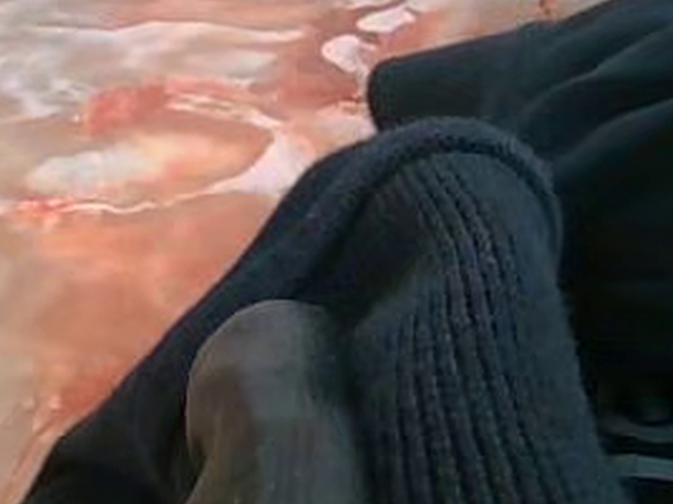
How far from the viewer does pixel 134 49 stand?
0.45 m

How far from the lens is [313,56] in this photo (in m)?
0.43

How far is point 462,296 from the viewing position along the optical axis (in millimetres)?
83

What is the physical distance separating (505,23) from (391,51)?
5.0 centimetres

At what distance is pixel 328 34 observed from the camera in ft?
1.45

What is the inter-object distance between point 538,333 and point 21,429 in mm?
204

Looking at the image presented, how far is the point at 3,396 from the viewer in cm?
26.7

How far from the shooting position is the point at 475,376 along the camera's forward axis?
0.239ft

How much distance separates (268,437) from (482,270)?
0.088 ft

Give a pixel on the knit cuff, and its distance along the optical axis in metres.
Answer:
[477, 343], 0.076 metres

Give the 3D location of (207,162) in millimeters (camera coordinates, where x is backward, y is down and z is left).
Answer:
(-358, -31, 45)

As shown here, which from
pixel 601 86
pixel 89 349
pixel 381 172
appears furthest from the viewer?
pixel 89 349

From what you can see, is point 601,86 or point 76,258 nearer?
point 601,86

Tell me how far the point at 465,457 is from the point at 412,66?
0.19 m

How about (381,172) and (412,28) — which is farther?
(412,28)

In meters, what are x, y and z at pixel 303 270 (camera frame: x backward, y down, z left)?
(-0.115, 0.002, 0.004)

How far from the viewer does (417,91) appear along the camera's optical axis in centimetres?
23.5

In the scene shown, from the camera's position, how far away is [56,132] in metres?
0.39
